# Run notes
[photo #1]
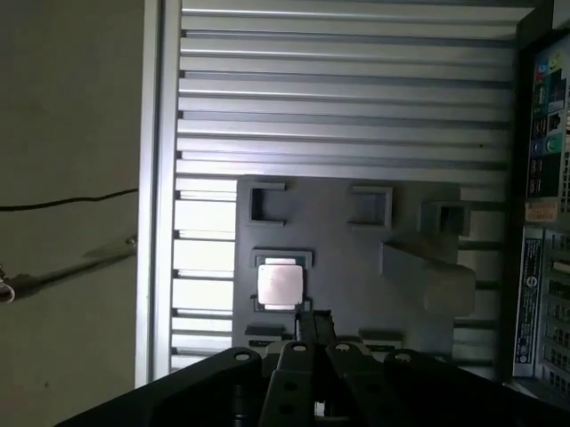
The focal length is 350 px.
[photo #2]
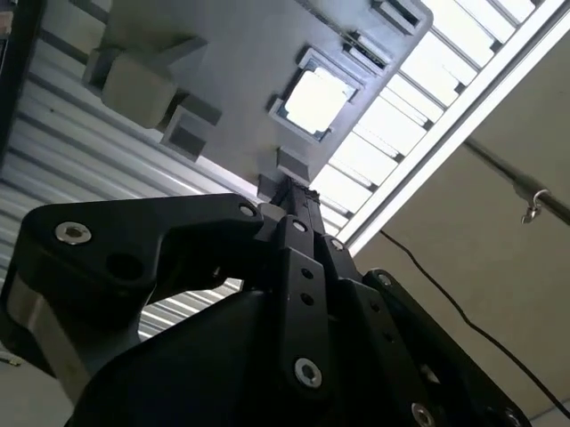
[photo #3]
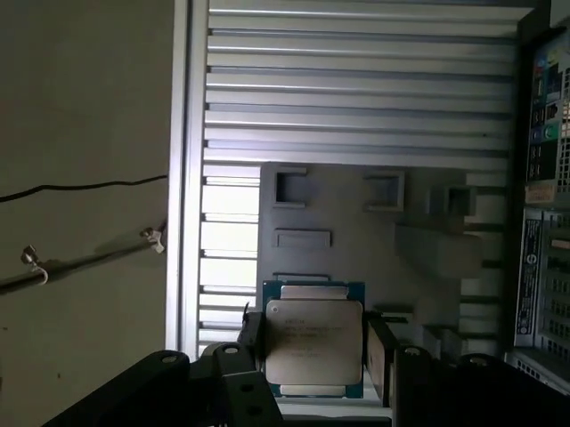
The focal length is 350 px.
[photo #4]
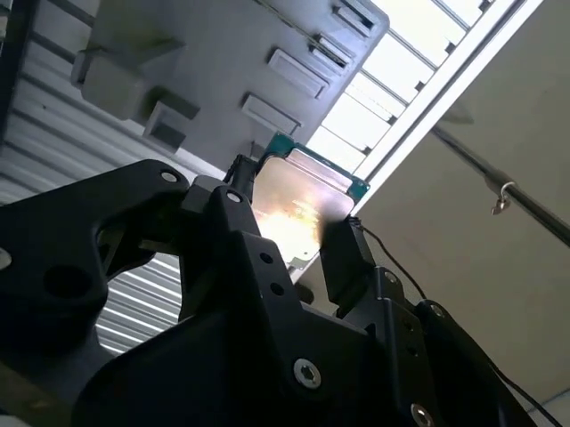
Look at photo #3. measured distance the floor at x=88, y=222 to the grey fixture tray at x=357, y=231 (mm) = 1135
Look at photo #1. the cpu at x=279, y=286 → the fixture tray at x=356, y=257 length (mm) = 80
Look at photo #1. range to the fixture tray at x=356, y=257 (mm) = 342
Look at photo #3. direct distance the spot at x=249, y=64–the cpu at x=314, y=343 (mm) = 314
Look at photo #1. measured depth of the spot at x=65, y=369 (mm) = 1218
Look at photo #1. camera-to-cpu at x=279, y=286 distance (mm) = 329
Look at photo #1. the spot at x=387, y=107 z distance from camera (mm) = 343
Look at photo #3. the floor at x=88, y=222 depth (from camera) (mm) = 1214
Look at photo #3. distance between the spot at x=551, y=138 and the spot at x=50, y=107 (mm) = 1413
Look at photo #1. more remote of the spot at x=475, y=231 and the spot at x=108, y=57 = spot at x=108, y=57
